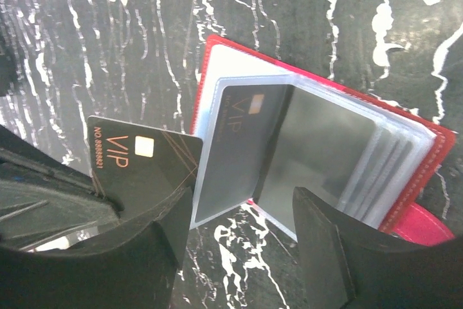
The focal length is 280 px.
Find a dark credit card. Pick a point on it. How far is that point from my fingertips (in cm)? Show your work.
Where the fingertips would meet: pixel (231, 190), depth ~ 14.9 cm
Dark credit card: pixel (144, 157), depth ~ 13.9 cm
Forward = object depth - fingertip depth = 13.9 - 14.9 = -1.0 cm
Right of the fingertips ~ -4.3 cm
Down from the fingertips ~ -1.8 cm
Total distance = sqrt(forward**2 + right**2 + down**2) = sqrt((-1.0)**2 + (-4.3)**2 + (-1.8)**2) = 4.8 cm
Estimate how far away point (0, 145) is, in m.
0.14
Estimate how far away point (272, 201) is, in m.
0.18
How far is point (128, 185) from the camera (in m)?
0.15
